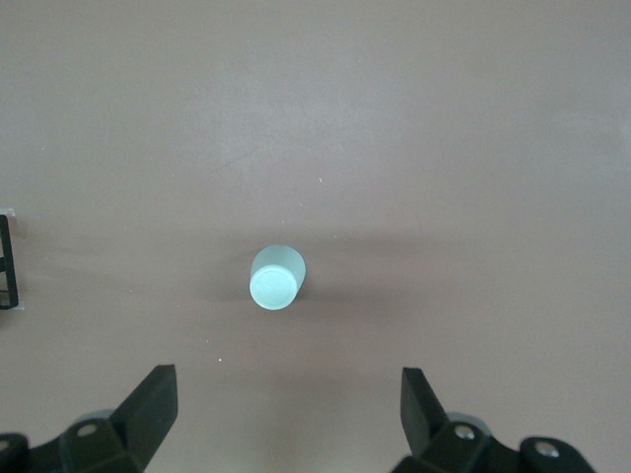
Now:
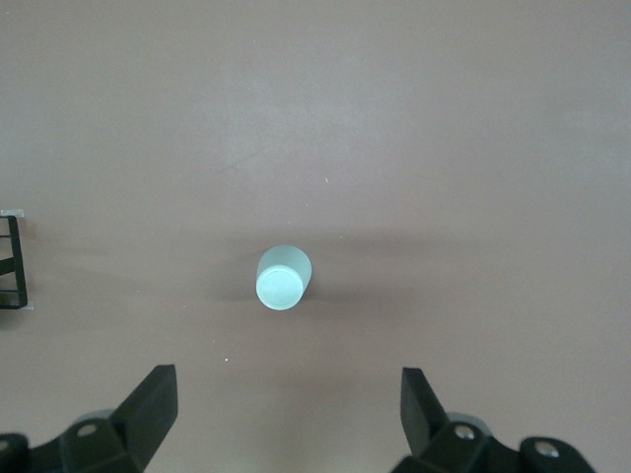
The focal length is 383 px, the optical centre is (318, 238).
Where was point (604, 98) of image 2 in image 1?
[595, 99]
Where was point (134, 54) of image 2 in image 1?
[127, 53]
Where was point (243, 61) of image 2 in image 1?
[236, 60]
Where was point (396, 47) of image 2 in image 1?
[390, 48]
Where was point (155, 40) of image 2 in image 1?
[148, 39]
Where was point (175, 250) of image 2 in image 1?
[168, 250]
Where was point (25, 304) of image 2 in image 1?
[15, 304]
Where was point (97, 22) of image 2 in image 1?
[89, 20]
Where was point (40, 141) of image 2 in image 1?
[32, 139]
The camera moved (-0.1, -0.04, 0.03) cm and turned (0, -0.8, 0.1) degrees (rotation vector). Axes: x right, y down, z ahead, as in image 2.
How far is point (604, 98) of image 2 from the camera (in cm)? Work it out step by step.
In image 1: (595, 99)
Lens distortion: small
With the camera's turn undone = (595, 99) rotated by (0, 0.8, -0.1) degrees = (603, 97)
Parallax in x = 603 - 604 = -1 px, too small to triangulate
Depth: about 50.0 cm
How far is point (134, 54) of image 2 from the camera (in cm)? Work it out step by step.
In image 1: (127, 53)
Lens distortion: small
With the camera's turn undone = (127, 53) rotated by (0, 0.8, -0.1) degrees = (133, 55)
Parallax in x = 133 - 134 = -1 px, too small to triangulate
Depth: about 48.4 cm
